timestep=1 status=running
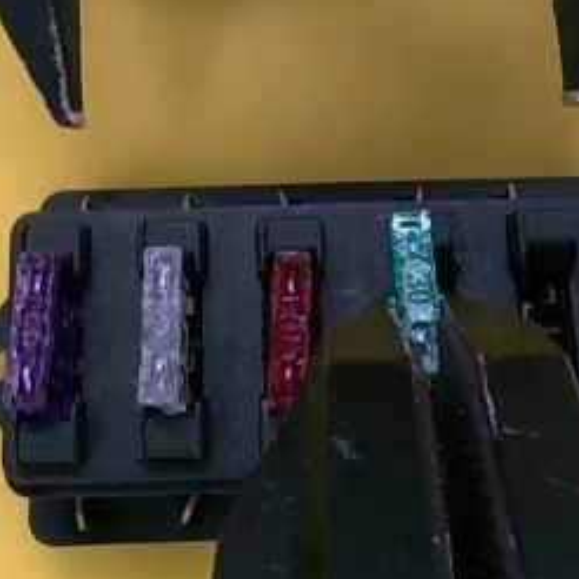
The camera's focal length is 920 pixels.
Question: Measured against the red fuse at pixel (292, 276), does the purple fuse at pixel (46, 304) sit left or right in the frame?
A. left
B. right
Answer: A.

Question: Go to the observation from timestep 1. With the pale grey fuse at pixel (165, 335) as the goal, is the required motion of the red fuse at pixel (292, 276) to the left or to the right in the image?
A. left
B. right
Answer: A.

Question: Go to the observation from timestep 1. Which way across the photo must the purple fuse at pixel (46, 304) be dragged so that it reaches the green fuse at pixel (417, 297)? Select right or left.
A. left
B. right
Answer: B.

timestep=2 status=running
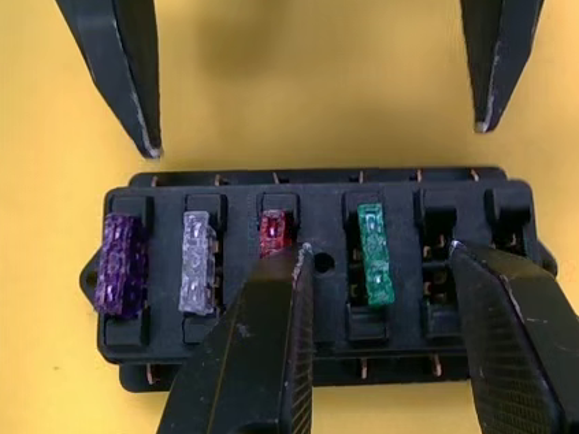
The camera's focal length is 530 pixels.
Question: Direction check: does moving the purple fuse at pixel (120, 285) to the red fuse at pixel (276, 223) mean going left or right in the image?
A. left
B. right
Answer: B.

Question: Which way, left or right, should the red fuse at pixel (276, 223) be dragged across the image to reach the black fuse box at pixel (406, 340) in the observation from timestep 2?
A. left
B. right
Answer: B.

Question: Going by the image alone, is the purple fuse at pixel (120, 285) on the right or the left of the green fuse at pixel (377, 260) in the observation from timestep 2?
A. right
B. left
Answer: B.

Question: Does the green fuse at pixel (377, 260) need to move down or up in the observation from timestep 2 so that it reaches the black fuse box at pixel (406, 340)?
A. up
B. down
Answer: B.

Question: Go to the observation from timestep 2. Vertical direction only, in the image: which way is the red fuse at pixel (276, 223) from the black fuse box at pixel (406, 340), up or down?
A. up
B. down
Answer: A.

